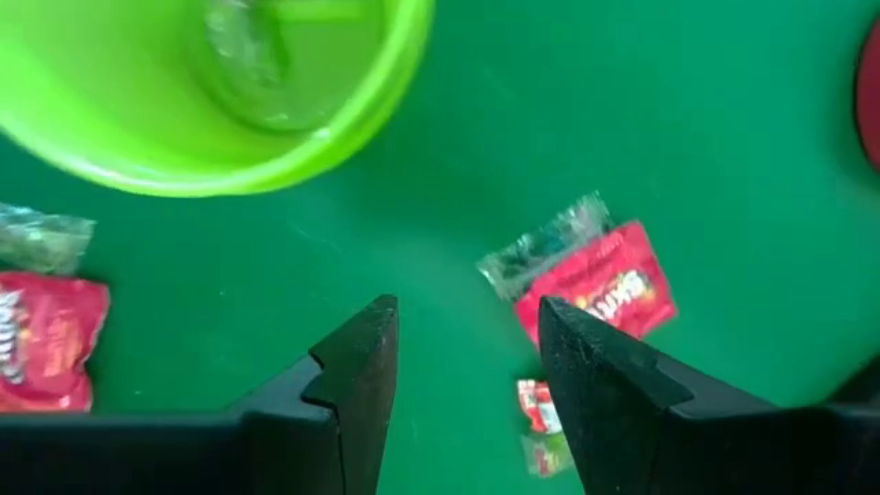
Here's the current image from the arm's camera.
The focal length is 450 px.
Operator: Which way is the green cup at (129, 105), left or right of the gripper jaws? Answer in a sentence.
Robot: To reach the green cup at (129, 105), the hand has to go left.
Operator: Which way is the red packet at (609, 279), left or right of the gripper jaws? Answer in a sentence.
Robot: To reach the red packet at (609, 279), the hand has to go right.
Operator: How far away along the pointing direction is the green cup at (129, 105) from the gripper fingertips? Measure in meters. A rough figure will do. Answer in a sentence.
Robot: Looking down the gripper's axis, the fingertips are behind the green cup at (129, 105) by 0.09 m.
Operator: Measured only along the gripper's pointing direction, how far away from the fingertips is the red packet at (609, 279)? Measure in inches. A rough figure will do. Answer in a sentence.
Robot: To be level with the red packet at (609, 279), the gripper must still advance 5 in.
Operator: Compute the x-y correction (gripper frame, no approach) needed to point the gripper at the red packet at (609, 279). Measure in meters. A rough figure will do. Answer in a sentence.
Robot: The in-plane displacement from the gripper axis to the red packet at (609, 279) amounts to 0.09 m right and 0.05 m down.
